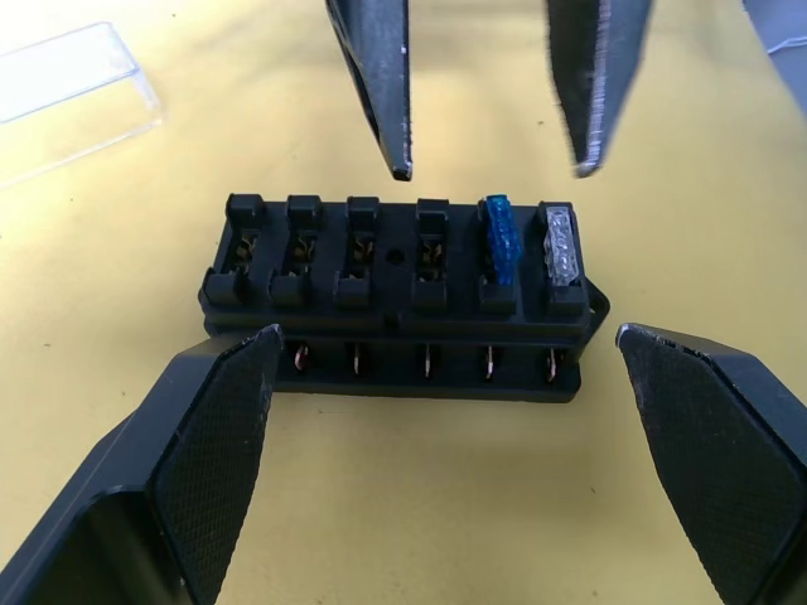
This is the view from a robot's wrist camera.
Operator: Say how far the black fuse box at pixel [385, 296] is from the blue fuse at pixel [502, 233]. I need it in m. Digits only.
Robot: 0.031
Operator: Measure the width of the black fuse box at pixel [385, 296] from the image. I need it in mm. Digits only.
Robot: 49
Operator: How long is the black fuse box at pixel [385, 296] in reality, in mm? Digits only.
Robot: 103
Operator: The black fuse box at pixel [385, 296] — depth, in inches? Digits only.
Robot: 4.5
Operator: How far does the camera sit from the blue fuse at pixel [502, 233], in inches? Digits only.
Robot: 4.4
